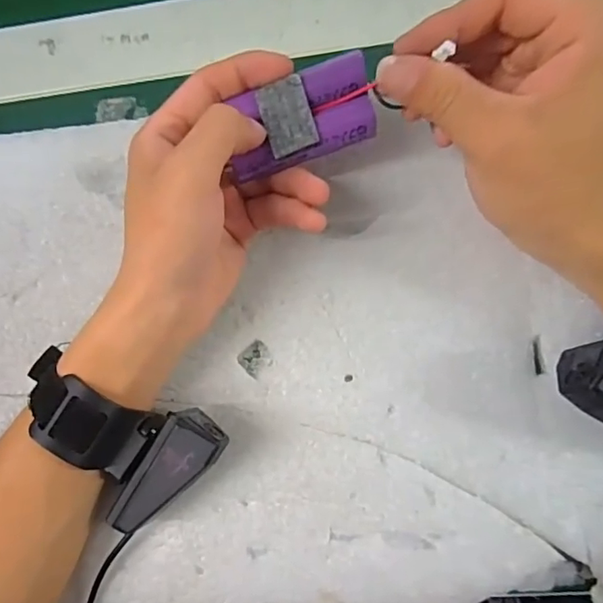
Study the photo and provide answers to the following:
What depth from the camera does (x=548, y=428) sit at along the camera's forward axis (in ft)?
0.92

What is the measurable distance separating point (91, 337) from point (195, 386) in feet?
0.24

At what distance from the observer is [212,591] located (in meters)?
0.26

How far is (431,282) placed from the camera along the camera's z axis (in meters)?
0.29

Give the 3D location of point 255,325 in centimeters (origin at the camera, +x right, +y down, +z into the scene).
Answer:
(-2.7, 1.5, 28.2)

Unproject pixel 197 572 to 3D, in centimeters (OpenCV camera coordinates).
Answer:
(-5.7, 15.1, 25.8)

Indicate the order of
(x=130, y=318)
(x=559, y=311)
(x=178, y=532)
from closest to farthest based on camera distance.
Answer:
1. (x=130, y=318)
2. (x=178, y=532)
3. (x=559, y=311)

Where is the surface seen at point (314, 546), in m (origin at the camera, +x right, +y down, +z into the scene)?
(0.007, 0.133, 0.263)

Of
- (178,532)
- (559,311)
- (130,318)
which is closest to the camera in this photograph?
(130,318)

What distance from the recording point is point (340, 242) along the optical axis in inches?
11.44

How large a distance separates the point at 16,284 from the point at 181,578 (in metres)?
0.19

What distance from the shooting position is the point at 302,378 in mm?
279

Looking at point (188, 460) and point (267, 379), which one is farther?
point (267, 379)

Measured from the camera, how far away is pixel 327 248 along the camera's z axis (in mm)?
289

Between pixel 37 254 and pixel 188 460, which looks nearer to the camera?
pixel 188 460

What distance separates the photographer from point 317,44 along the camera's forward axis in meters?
0.32

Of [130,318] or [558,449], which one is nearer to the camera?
[130,318]

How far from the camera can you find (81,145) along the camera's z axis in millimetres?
288

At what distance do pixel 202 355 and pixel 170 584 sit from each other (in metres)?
0.13

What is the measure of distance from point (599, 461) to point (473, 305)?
102 millimetres

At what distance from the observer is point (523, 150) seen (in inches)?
9.04

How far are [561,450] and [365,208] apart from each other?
6.35 inches

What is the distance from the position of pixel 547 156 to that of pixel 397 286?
88mm
